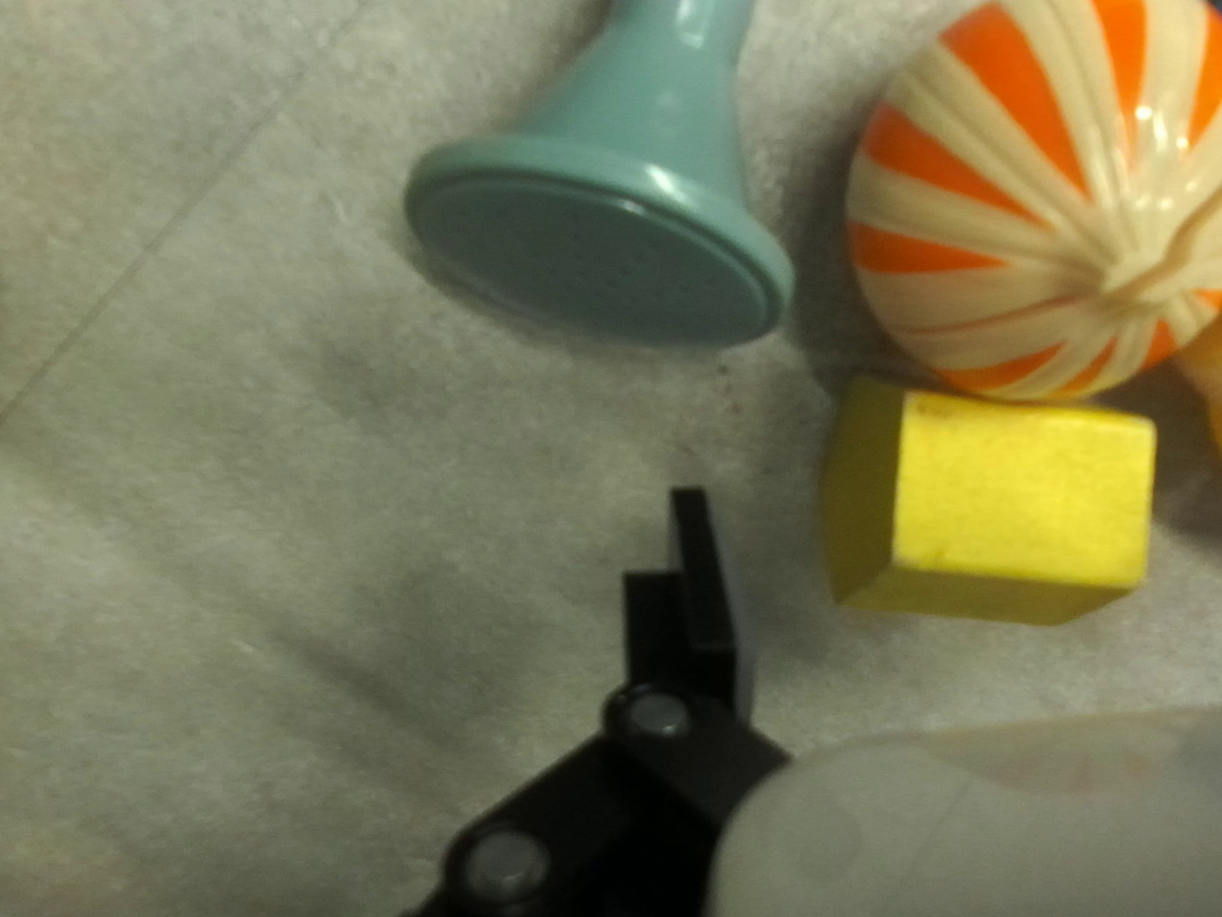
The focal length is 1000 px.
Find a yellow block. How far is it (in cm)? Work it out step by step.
Position in the image: (1015, 489)
Edges: (821, 488), (1149, 524)
Apparent size = sqrt((1149 - 821)^2 + (524 - 488)^2) = 330 px
Physical size ≈ 5.1 cm
Distance = focal length * physical size / apparent size = 1000 * 5.1 / 330 = 15.5 cm
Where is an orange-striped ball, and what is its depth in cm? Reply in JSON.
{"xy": [1052, 185], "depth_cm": 11.3}
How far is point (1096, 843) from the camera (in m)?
0.072
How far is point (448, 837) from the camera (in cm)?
22.4
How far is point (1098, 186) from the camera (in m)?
0.112
